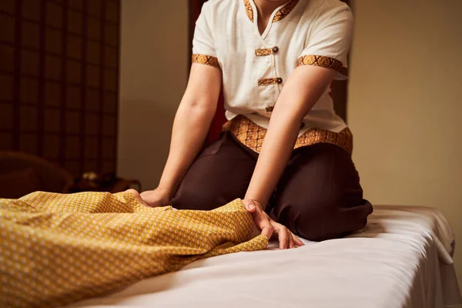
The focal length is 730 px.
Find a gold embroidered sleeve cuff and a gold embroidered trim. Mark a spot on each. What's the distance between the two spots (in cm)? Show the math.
Gold embroidered sleeve cuff: at (323, 63), depth ≈ 185.9 cm
Gold embroidered trim: at (303, 140), depth ≈ 200.5 cm
Gap across the image ≈ 19.6 cm
Depth gap = 200.5 - 185.9 = 14.6 cm
Total distance = √(gap across the image² + depth gap²) = √(19.6² + 14.6²) = 24.4 cm
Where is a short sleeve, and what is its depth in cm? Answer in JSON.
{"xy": [329, 41], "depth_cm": 188.1}
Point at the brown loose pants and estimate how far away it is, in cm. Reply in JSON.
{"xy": [296, 193], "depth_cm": 178.2}
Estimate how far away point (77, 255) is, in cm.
120.5
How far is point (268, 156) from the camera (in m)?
1.778
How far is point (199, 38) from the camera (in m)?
2.111
